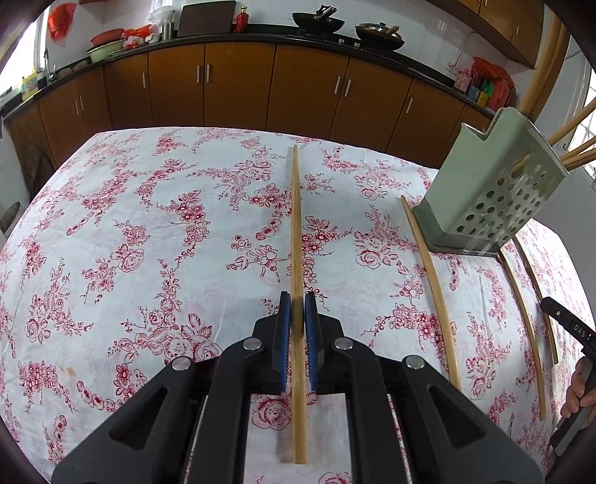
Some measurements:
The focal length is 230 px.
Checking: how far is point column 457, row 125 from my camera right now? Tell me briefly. The depth at point column 457, row 125 is 41.8 inches.
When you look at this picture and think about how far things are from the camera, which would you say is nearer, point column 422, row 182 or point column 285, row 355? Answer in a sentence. Between point column 422, row 182 and point column 285, row 355, the lens is nearest to point column 285, row 355.
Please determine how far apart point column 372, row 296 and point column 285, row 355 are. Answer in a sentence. Point column 285, row 355 lies at a distance from point column 372, row 296 of about 3.4 inches.
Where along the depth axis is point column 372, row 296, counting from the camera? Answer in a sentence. The distance from the camera to point column 372, row 296 is 5.6 inches.
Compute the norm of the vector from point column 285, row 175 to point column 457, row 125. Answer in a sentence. Point column 285, row 175 and point column 457, row 125 sit about 59.5 inches from each other.
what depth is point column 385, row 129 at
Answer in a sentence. Seen from the camera, point column 385, row 129 lies at a depth of 46.4 inches.
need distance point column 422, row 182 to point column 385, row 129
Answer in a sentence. As the crow flies, point column 422, row 182 to point column 385, row 129 is 45.8 inches.
